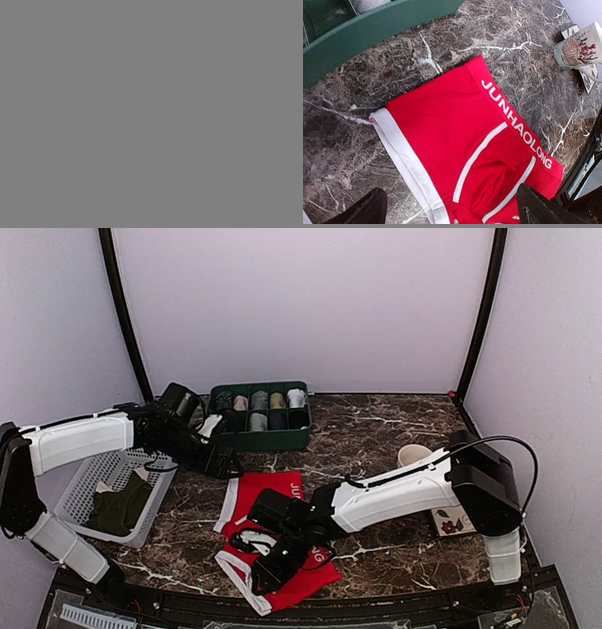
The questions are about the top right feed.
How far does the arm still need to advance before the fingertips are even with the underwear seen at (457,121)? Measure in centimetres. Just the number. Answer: 13.0
